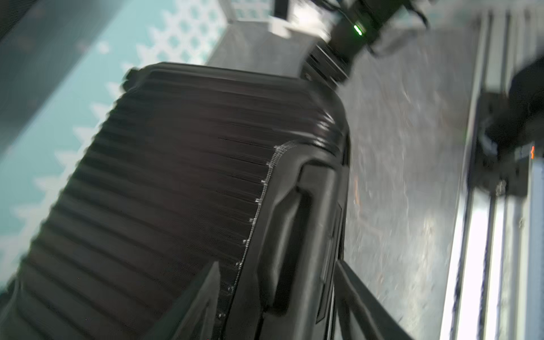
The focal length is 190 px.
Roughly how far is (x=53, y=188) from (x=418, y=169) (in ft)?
2.459

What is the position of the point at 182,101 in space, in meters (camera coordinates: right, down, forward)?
(-0.119, -0.079, 0.249)

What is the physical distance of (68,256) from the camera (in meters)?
0.209

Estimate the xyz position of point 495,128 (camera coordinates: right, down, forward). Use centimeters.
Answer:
(38.7, -6.2, 33.0)

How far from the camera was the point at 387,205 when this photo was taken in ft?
1.129

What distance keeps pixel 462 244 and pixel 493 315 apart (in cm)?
8.9

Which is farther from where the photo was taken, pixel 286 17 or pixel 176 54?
pixel 176 54

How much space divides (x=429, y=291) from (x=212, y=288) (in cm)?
36.7

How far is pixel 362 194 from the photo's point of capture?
0.361 meters

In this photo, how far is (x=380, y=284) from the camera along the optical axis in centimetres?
30.9

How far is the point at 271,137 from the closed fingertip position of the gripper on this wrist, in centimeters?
12.5

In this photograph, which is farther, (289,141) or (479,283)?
(479,283)

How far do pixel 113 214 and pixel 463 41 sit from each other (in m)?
0.701

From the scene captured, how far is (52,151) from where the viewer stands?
40.2 centimetres

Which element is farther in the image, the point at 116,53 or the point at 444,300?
the point at 116,53

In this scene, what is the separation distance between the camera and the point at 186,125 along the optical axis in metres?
0.231

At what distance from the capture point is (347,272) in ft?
0.270

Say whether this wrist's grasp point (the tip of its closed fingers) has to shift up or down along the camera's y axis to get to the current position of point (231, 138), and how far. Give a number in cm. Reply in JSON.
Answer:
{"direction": "up", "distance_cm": 7.9}

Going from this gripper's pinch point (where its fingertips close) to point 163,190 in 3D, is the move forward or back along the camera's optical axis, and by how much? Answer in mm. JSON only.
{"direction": "forward", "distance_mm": 109}

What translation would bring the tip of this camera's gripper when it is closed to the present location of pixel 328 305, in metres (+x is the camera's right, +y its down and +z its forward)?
(0.052, 0.073, 0.085)

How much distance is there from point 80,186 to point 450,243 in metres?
0.543

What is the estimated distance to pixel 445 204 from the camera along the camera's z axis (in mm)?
323

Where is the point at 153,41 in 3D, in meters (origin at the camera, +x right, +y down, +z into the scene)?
(-0.328, -0.322, 0.521)

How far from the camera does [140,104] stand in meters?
0.272

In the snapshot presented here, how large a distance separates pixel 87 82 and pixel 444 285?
775mm

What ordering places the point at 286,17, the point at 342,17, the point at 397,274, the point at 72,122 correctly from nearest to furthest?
1. the point at 342,17
2. the point at 286,17
3. the point at 397,274
4. the point at 72,122

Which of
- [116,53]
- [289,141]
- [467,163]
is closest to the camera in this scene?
[289,141]
